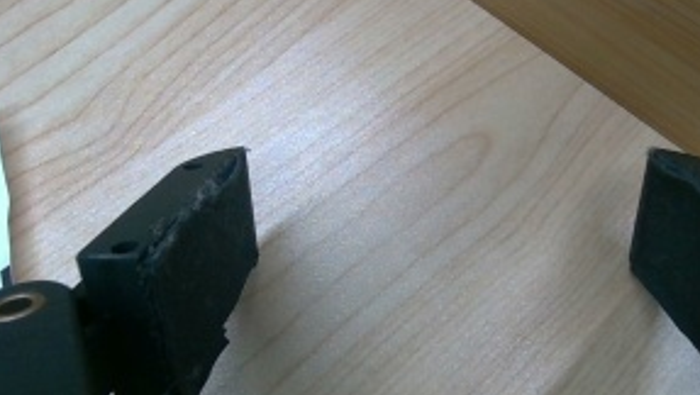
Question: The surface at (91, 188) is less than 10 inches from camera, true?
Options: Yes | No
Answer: Yes

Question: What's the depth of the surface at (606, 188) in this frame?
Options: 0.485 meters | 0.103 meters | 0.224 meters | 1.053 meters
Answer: 0.103 meters

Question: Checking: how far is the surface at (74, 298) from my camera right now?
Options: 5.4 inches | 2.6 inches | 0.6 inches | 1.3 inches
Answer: 2.6 inches

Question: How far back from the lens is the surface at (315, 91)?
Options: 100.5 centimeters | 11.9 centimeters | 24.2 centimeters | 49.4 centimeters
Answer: 11.9 centimeters

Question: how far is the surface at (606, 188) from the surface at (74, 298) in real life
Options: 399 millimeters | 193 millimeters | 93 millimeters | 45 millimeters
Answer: 93 millimeters

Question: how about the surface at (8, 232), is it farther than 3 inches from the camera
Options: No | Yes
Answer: Yes

